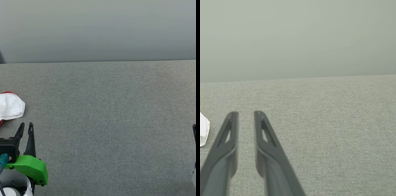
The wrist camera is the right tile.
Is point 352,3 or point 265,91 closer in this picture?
point 265,91

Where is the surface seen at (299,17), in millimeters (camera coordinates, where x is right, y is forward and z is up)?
(4, 612, 237)

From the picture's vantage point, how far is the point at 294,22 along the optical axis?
619mm

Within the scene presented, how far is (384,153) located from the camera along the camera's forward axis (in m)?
0.30

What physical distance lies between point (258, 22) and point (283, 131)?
412 millimetres

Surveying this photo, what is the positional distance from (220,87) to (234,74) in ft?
0.92

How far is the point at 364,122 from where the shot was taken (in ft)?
1.14

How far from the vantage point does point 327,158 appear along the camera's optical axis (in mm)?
280

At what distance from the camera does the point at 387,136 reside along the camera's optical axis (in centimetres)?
32.7

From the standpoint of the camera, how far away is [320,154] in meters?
0.28

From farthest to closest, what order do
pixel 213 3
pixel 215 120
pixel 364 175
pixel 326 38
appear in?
pixel 326 38
pixel 213 3
pixel 215 120
pixel 364 175

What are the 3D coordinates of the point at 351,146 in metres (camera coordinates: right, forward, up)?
(0.071, 0.303, -0.067)

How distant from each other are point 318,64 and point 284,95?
1.142ft

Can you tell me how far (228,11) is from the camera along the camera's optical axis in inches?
21.99

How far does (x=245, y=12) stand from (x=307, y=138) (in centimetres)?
44.3

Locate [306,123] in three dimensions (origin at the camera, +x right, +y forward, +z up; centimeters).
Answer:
(1.2, 33.0, -4.1)

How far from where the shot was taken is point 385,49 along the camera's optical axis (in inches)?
28.53

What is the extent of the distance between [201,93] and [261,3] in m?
0.33

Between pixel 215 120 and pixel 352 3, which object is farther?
pixel 352 3

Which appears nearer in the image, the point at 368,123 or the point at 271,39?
the point at 368,123

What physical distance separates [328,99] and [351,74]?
388 millimetres

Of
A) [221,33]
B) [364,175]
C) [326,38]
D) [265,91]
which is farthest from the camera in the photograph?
[326,38]

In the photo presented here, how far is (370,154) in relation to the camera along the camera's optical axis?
296 millimetres
